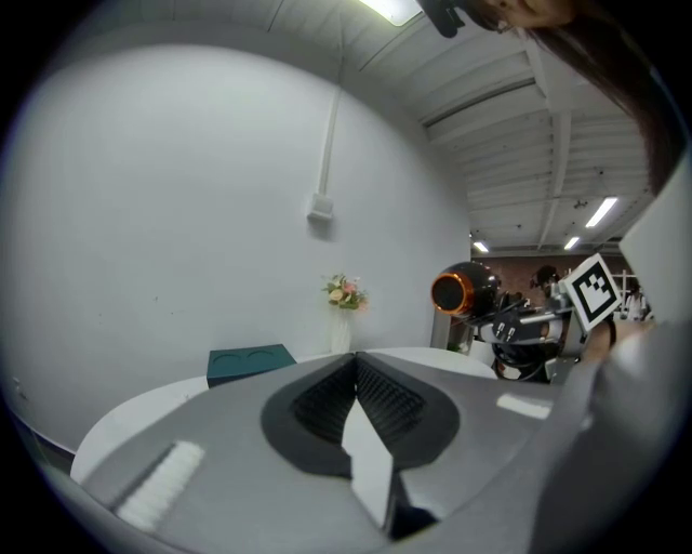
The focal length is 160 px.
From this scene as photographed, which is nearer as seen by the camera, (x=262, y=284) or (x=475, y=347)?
(x=262, y=284)

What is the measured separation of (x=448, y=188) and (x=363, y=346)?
5.118 feet

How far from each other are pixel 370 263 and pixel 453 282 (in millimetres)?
557

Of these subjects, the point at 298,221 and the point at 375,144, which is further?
the point at 375,144

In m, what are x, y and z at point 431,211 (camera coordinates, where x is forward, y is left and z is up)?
(1.079, -0.634, 0.477)

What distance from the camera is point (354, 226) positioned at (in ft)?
2.282

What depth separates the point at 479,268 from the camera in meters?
0.197

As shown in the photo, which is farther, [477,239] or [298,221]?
[477,239]

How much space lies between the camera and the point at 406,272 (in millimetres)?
901

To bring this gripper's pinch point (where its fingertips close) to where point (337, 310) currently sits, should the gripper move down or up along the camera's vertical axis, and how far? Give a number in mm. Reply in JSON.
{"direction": "down", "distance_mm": 68}

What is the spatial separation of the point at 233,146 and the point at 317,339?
0.779 metres

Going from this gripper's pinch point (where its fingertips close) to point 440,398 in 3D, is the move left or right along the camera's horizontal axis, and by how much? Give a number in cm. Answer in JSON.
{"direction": "right", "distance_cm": 2.8}

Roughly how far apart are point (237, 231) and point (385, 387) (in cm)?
56.1

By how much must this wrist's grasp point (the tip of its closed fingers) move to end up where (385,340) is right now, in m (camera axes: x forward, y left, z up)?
(0.708, -0.200, -0.288)

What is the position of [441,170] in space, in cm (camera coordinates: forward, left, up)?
(124.2, -89.4, 99.1)

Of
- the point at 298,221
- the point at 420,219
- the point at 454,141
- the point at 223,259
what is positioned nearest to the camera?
the point at 223,259

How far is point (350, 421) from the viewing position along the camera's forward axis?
11.70 inches

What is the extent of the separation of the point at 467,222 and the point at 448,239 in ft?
2.322

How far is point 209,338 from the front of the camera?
399 millimetres

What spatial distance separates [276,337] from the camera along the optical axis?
52.0 centimetres

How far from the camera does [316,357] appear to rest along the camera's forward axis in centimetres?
58.3

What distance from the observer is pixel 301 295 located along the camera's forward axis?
0.573m

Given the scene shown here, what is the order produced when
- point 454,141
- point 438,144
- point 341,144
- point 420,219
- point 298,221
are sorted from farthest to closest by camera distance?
point 454,141, point 438,144, point 420,219, point 341,144, point 298,221

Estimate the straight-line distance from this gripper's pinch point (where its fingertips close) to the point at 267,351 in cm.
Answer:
47.2

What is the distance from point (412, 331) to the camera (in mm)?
954

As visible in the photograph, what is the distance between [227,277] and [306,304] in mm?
282

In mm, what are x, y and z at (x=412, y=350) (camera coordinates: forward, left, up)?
(700, -312, -350)
